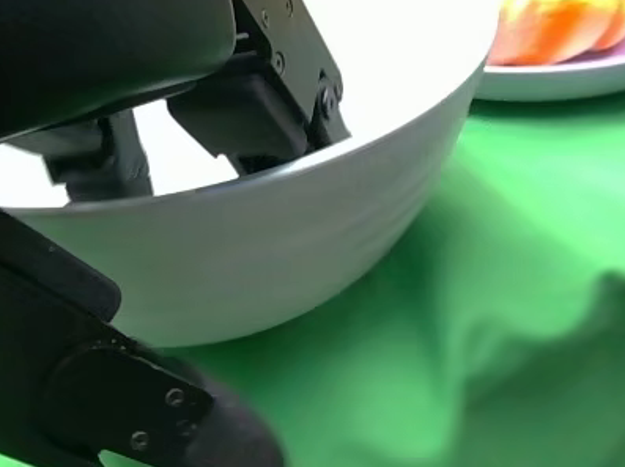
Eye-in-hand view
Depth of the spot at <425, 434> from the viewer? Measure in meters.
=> 0.177 m.
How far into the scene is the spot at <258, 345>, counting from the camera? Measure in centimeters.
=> 20.9 cm.
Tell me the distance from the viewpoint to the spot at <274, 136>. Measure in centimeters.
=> 12.3 cm.
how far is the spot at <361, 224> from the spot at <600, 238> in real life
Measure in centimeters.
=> 13.0 cm.
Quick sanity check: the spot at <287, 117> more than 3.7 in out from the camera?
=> Yes.
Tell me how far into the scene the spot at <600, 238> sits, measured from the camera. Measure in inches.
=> 9.0 in.
